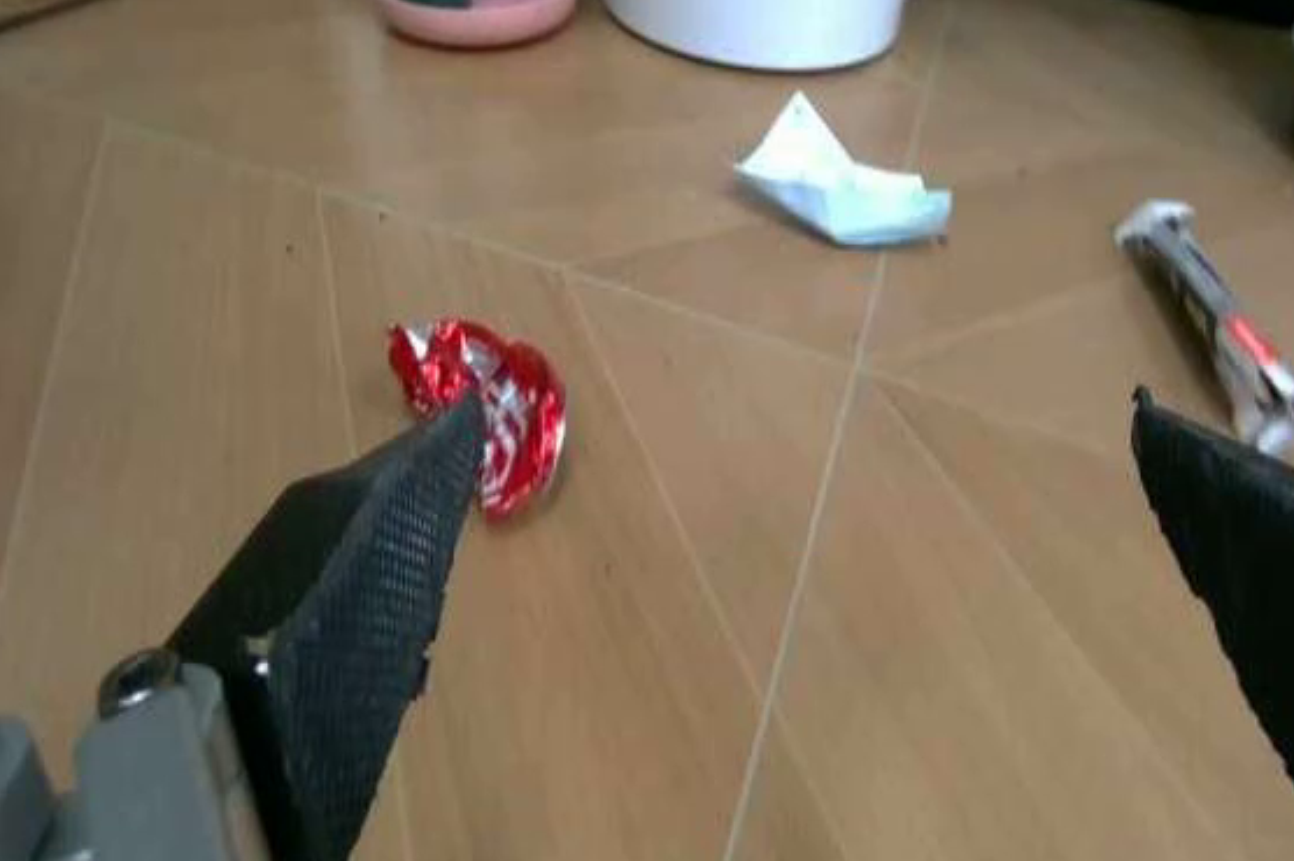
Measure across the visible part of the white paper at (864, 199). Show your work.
Actual span: about 14.0 cm
Edges: (767, 133), (923, 239)
Span in pixels = sqrt((923 - 767)^2 + (239 - 133)^2) = 189 px
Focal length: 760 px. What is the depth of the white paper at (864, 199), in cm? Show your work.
Distance = focal length * actual span / span in pixels = 760 * 14.0 / 189 = 56.3 cm
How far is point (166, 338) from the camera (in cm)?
44.6
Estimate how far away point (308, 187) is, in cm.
56.5
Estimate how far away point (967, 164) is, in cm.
67.9
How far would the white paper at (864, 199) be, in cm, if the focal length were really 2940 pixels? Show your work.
Distance = focal length * actual span / span in pixels = 2940 * 14.0 / 189 = 217.8 cm
